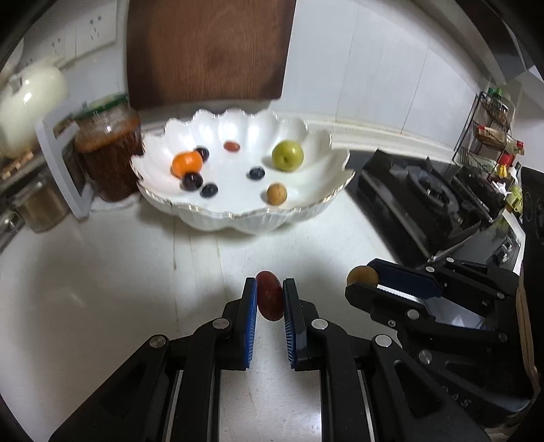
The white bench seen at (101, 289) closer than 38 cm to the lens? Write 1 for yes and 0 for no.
1
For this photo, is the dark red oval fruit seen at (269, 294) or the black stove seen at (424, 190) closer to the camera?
Looks like the dark red oval fruit.
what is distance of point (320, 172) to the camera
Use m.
It's 0.293 m away.
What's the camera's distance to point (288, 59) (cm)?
Its depth is about 29.1 cm.
